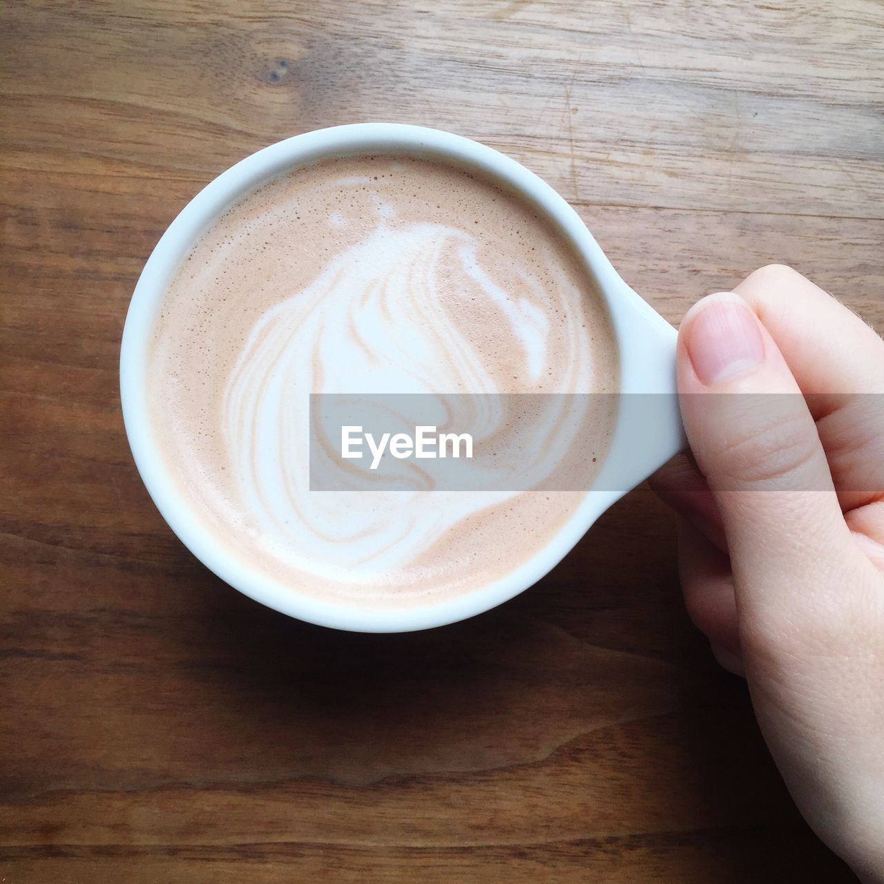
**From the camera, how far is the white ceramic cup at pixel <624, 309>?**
199 millimeters

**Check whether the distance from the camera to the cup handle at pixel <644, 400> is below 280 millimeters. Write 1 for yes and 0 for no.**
1

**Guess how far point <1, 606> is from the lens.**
227 millimeters

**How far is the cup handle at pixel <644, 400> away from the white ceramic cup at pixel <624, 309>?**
17 millimeters

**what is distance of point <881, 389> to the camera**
216 millimeters

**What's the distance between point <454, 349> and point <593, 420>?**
30 millimeters

